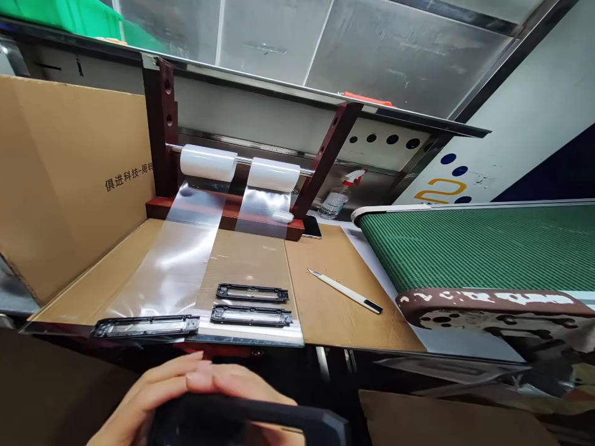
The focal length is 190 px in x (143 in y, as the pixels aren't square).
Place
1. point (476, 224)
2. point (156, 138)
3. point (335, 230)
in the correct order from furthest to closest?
1. point (335, 230)
2. point (476, 224)
3. point (156, 138)

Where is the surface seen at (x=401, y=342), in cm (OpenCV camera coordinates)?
(16.4, 25.6, 35.1)

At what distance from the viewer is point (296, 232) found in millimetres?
513

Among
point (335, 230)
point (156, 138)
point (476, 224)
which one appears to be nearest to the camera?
point (156, 138)

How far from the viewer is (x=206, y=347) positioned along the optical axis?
10.75 inches

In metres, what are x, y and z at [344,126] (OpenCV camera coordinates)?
(0.090, -0.249, 0.392)

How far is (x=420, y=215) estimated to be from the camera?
578 mm

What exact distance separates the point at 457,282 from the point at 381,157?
20.06 inches

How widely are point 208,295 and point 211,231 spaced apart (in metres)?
0.172

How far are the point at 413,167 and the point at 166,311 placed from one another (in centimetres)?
80.5

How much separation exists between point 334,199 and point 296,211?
0.222 meters

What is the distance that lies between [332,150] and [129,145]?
15.04 inches

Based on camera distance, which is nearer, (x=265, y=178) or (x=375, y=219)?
(x=265, y=178)

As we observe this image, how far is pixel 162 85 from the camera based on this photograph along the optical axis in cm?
29.8

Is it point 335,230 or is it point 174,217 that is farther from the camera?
point 335,230

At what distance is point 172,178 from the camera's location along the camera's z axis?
452mm

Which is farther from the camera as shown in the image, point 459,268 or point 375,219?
point 375,219

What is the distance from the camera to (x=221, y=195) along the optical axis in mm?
455

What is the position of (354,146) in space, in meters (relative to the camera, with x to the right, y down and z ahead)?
(0.176, -0.316, 0.636)

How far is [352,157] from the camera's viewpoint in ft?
2.165

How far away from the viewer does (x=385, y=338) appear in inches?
13.69

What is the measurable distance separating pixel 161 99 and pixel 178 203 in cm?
25.8

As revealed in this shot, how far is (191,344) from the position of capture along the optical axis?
0.838 feet
